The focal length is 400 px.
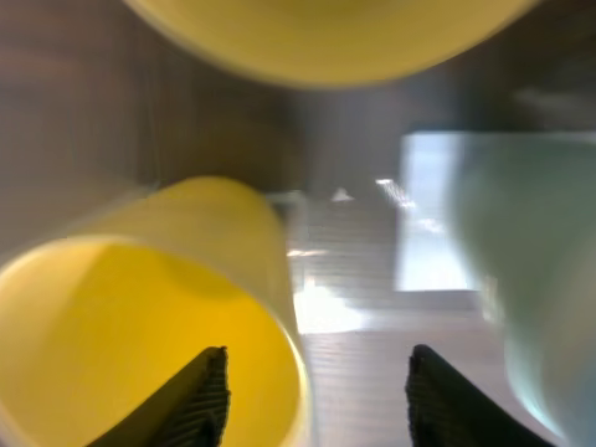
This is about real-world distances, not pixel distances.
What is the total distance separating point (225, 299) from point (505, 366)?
0.15m

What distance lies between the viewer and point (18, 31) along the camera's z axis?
0.498 ft

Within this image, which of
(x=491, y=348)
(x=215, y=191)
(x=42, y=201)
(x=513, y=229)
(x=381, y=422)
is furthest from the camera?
(x=381, y=422)

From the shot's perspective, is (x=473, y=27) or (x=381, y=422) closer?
(x=473, y=27)

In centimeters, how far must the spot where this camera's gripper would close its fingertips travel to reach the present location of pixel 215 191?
8.0

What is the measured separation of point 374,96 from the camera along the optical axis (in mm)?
156

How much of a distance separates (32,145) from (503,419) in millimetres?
188

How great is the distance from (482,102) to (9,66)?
184 mm

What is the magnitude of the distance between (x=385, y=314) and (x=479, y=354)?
5.6cm

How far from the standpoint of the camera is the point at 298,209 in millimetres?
175

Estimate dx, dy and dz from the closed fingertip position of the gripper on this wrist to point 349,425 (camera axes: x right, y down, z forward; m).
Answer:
(0.028, 0.080, 0.130)

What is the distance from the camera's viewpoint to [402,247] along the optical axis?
7.09 inches

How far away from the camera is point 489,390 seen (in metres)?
0.21

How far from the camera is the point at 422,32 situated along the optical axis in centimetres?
9.8

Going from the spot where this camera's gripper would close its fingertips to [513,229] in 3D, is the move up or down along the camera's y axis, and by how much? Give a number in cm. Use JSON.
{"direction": "up", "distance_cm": 3.2}

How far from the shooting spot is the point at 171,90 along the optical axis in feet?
0.52

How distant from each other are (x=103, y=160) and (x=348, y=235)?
0.356 feet

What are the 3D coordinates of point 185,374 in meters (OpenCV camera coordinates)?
(-0.022, 0.030, 0.081)

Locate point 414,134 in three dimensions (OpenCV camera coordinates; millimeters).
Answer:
(47, -36, 160)

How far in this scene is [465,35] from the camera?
9.0cm

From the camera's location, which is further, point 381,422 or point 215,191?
point 381,422

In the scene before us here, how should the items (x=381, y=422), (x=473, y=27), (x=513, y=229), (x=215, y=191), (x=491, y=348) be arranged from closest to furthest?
(x=473, y=27)
(x=513, y=229)
(x=215, y=191)
(x=491, y=348)
(x=381, y=422)

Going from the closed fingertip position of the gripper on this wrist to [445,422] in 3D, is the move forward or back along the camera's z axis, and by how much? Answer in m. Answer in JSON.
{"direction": "back", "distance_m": 0.024}

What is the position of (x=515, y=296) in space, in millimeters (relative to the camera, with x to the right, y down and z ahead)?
(56, 19, 102)

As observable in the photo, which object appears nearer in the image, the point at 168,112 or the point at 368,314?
the point at 168,112

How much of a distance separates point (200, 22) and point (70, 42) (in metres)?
0.09

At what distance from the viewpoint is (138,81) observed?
158 mm
